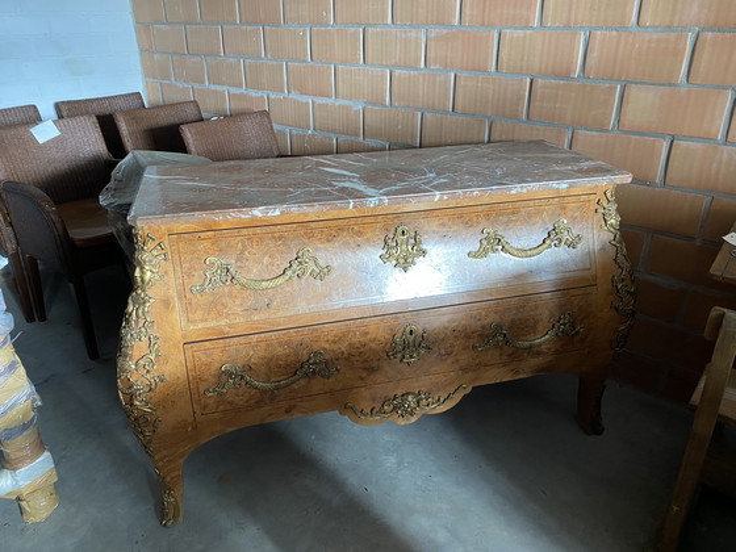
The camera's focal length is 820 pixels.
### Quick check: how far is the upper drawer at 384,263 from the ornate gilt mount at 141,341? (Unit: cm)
62.3 cm.

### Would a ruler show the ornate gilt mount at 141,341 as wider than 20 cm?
No.

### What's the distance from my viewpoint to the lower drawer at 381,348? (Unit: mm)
2143 mm.

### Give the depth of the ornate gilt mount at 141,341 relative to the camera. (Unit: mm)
1948 mm.

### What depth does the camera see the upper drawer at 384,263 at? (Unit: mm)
2067 mm.

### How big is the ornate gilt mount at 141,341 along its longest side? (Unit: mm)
516 mm.

